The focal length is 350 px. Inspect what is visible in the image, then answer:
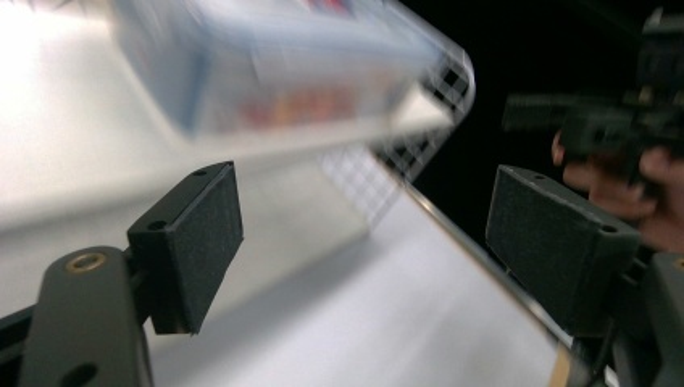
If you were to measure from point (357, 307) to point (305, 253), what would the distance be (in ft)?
0.284

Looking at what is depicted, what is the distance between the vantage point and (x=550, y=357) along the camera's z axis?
503 millimetres

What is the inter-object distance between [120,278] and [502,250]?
0.096m

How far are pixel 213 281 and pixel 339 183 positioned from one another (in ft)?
1.487

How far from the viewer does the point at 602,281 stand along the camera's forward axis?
0.074m

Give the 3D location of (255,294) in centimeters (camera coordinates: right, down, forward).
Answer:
(-8.9, 10.3, 35.9)

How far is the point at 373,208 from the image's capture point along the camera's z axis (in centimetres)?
53.5

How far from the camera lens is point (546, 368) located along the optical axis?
483mm

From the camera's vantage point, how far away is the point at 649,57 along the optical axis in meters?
0.263

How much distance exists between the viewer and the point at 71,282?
62mm

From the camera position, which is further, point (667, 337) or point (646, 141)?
point (646, 141)

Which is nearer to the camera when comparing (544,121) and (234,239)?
(234,239)

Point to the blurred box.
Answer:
(266,65)

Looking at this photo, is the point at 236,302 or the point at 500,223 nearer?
the point at 500,223

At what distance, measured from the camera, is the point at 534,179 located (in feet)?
0.308

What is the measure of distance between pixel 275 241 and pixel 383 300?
152 millimetres

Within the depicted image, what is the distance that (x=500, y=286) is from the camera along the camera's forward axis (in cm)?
56.6

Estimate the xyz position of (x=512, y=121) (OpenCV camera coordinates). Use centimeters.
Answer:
(13.5, -5.8, 27.8)
